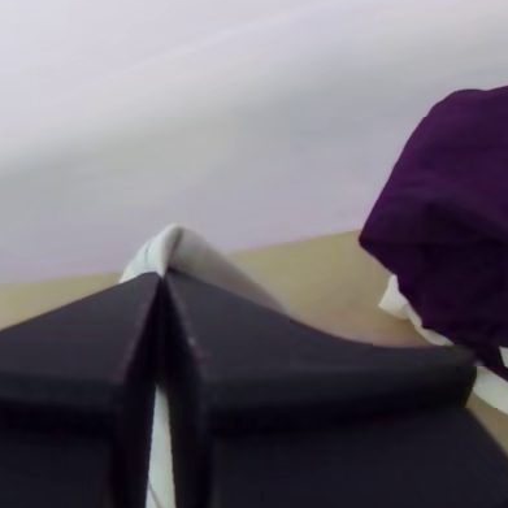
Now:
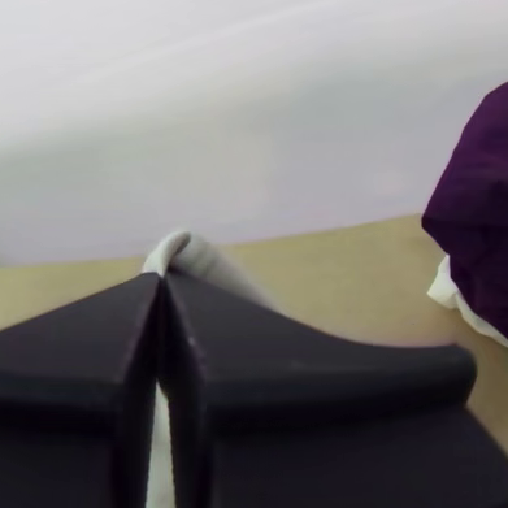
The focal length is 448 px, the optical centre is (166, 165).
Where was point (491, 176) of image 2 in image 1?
[427, 194]
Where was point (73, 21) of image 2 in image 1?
[29, 48]
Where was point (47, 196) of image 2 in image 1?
[15, 217]
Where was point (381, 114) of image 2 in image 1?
[335, 128]
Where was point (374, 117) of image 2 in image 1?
[328, 131]
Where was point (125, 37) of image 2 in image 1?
[79, 62]
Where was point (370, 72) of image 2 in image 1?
[322, 86]
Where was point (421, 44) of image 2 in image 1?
[372, 57]
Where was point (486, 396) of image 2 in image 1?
hidden
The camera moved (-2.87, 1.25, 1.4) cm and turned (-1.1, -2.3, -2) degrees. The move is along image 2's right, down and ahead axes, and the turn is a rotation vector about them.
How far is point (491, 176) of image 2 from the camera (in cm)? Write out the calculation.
In image 1: (427, 194)
Lens distortion: too large to triangulate
Depth by eye ≈ 21.2 cm
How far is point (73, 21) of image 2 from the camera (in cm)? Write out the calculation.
In image 1: (29, 48)
Lens distortion: too large to triangulate
Depth by eye ≈ 47.1 cm
